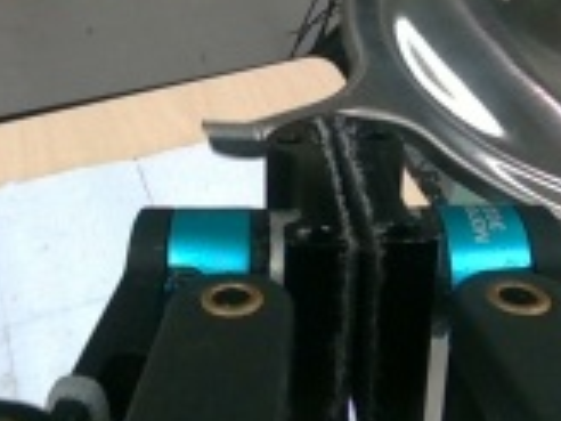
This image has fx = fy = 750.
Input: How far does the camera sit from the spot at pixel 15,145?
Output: 656 mm.
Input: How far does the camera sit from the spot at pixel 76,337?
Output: 520 mm.
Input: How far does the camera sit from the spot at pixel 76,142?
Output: 664 mm.
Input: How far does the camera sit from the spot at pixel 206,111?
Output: 696 mm.
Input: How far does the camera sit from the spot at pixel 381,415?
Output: 89 mm.
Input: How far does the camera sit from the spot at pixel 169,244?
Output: 88 mm.
